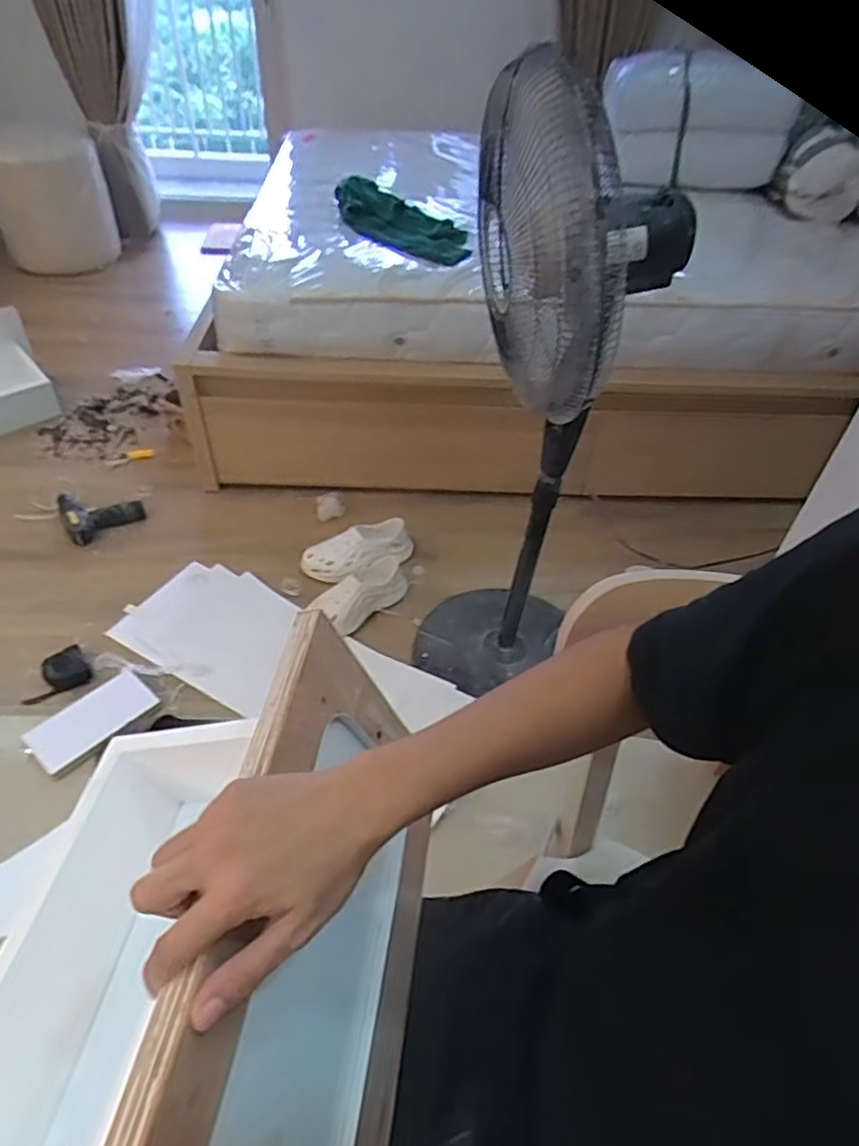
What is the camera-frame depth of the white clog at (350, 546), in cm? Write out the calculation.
Edge pixels: (300, 567), (410, 536)
True size across the view ≈ 27.8 cm
Apparent size = √((410 − 300)² + (567 − 536)²) = 114 px
Focal length ≈ 660 px
Distance = focal length × true size / apparent size = 660 × 27.8 / 114 = 160.9 cm
